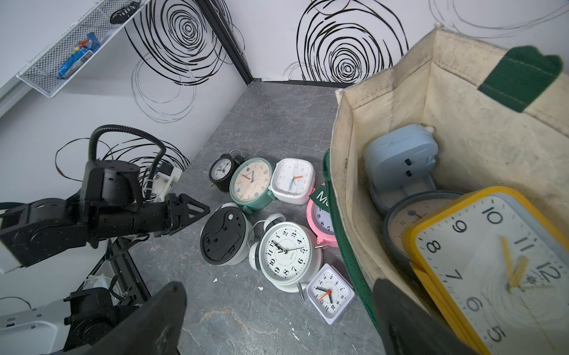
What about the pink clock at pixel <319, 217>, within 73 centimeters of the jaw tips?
yes
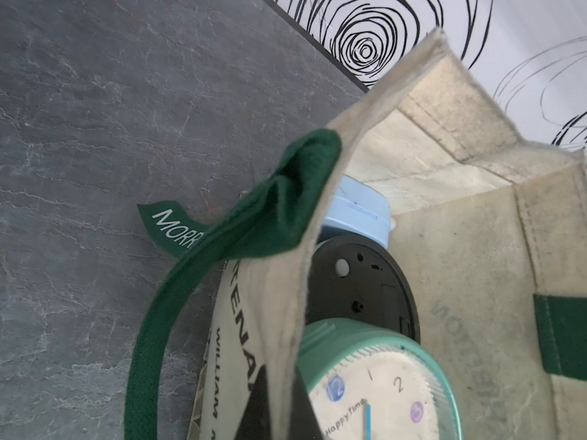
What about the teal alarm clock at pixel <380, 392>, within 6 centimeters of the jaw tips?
no
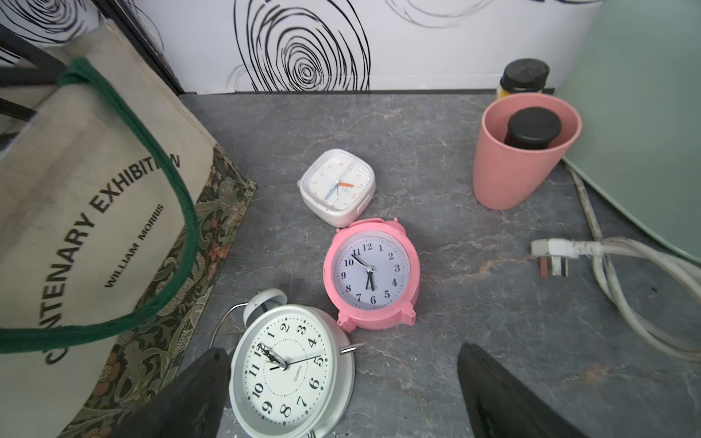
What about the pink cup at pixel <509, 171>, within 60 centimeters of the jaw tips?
yes
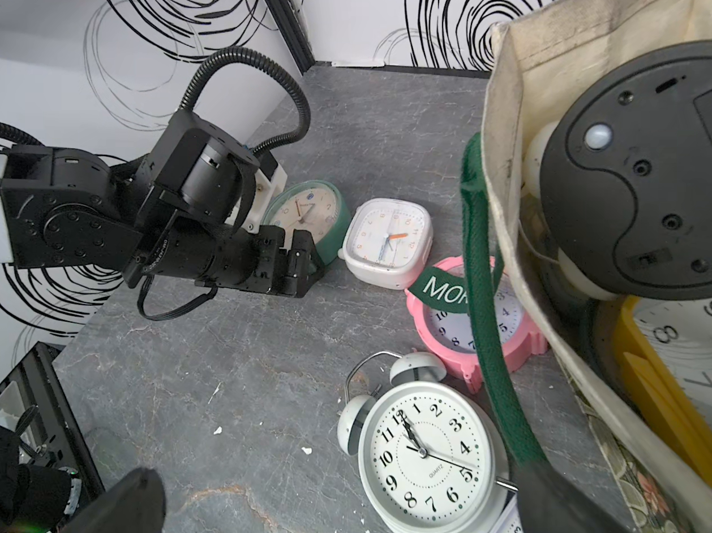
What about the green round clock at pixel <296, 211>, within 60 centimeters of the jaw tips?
yes
